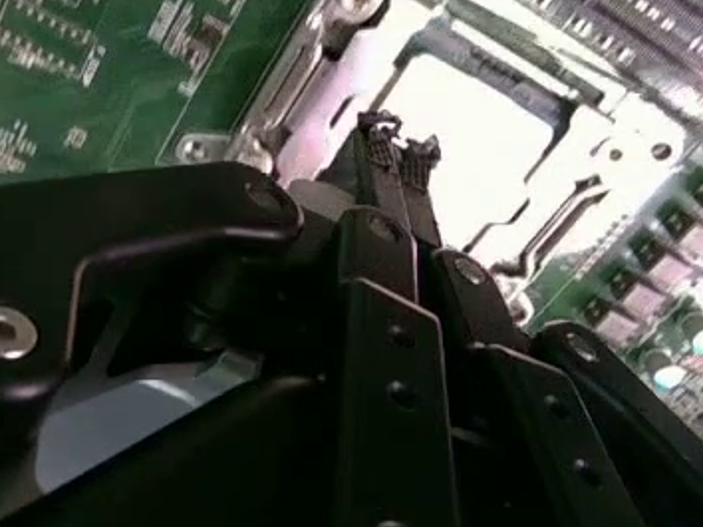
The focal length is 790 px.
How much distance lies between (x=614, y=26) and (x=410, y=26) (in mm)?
45

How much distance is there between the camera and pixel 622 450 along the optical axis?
4.26 inches

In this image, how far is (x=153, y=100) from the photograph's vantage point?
0.175m

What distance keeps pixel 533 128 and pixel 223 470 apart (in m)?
0.123

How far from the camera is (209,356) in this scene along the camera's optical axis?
0.361 feet

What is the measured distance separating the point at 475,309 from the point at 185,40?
91 mm

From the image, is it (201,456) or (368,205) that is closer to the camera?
(201,456)

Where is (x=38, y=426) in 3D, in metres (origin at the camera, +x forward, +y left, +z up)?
(0.073, 0.029, -0.015)

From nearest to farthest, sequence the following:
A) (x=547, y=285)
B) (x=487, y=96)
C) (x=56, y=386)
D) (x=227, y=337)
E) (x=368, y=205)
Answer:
(x=56, y=386) < (x=227, y=337) < (x=368, y=205) < (x=487, y=96) < (x=547, y=285)

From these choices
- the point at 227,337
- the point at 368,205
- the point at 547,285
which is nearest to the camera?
the point at 227,337

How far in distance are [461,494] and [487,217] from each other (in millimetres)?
109

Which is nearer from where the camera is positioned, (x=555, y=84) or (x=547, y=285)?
(x=555, y=84)

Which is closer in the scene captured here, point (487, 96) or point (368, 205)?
point (368, 205)

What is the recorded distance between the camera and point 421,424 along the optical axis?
0.082 meters

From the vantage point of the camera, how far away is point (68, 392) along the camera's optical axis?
0.092m

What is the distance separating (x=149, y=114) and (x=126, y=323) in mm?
89

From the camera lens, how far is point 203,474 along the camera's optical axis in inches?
2.93

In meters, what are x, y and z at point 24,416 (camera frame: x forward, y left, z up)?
(0.070, 0.029, -0.014)

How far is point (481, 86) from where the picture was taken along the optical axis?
0.555ft

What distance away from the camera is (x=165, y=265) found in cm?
9.7

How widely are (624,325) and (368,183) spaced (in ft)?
0.328

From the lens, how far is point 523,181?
0.600 ft

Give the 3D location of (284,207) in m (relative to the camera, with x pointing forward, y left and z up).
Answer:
(0.115, 0.010, 0.008)
